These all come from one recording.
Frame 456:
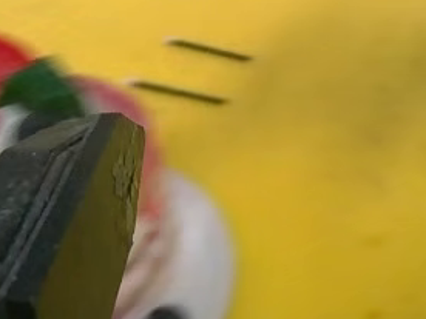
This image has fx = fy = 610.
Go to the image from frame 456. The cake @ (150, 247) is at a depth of 19 centimetres.
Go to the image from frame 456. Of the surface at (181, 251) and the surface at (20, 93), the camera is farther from the surface at (181, 251).
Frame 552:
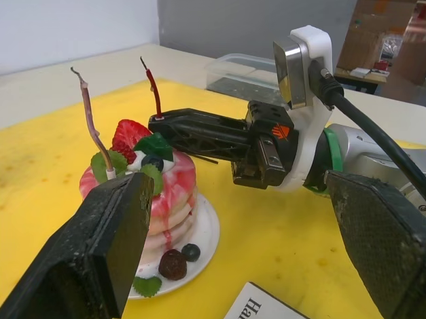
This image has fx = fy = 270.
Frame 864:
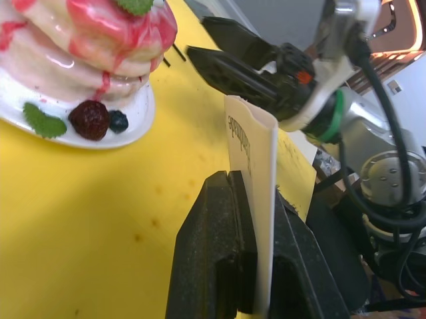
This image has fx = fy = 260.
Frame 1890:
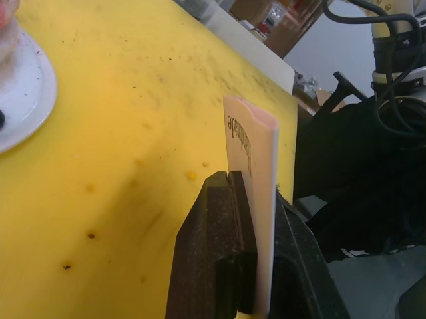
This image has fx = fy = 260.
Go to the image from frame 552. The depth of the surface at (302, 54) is 15 centimetres.
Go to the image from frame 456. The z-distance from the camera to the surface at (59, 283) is 7 centimetres.
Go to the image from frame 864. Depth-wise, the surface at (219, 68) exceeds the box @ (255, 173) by 13 centimetres.
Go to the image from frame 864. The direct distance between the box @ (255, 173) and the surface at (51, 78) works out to 11 centimetres.
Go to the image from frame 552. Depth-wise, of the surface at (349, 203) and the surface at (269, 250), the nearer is the surface at (349, 203).
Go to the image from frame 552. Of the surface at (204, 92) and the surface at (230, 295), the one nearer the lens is the surface at (230, 295).
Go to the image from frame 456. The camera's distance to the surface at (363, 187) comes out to 27 centimetres.
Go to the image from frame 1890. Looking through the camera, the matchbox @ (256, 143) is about 6 centimetres away.
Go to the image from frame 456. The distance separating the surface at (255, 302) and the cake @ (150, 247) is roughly 6 centimetres.
